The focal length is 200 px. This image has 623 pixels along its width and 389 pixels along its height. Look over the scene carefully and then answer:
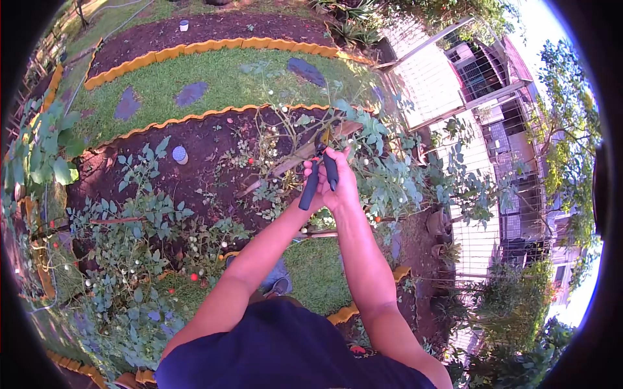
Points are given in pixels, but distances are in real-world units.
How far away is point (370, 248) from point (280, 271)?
124.3 centimetres

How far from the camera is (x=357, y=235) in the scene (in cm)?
36.2

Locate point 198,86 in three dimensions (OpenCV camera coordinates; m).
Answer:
(-0.910, -0.900, 1.369)

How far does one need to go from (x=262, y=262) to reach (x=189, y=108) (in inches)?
59.36

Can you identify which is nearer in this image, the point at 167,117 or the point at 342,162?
the point at 342,162

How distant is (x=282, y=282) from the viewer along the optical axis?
4.613 ft

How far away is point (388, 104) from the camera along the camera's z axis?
2668 mm

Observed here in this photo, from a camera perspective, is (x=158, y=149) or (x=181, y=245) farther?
(x=181, y=245)

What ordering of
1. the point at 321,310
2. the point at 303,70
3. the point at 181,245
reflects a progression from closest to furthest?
the point at 181,245
the point at 321,310
the point at 303,70

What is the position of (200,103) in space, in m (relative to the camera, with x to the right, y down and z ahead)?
(-0.858, -0.723, 1.364)

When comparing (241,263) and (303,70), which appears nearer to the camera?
(241,263)

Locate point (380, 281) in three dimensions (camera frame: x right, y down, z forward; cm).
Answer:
(15.2, 18.0, 34.7)

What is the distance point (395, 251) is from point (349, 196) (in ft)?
6.858

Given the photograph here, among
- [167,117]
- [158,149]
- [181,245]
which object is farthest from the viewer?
[167,117]

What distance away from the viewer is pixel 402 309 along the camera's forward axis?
1.746m

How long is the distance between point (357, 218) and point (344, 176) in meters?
0.084

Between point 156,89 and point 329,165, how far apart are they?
177.3cm

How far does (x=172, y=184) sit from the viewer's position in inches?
44.61

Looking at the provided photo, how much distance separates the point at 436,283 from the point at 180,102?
3892 mm

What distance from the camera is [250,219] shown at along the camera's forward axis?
1.298 meters

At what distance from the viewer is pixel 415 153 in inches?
99.06

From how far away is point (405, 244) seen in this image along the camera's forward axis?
7.179 feet

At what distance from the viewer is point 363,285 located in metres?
0.356
